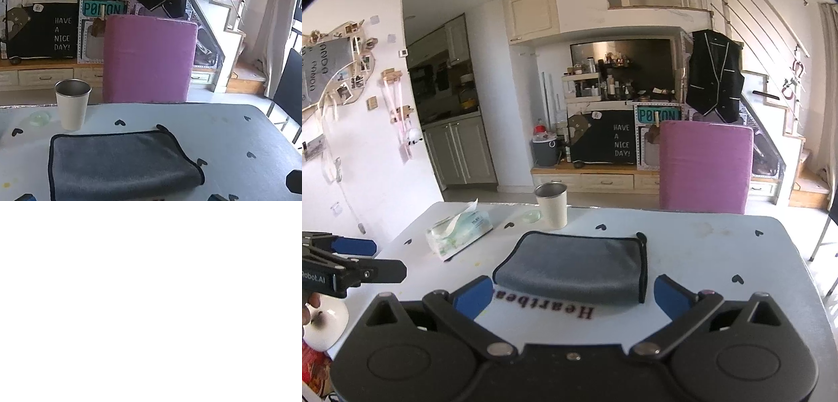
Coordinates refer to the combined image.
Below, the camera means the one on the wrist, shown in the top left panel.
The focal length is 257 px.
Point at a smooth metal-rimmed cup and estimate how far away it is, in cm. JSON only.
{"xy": [73, 104], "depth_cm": 55.6}
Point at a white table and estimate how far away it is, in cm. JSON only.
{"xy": [242, 134], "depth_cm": 68.5}
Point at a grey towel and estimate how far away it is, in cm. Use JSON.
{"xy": [122, 166], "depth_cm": 52.0}
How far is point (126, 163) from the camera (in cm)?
52.9
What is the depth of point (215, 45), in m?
2.250
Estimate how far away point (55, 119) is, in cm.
63.6
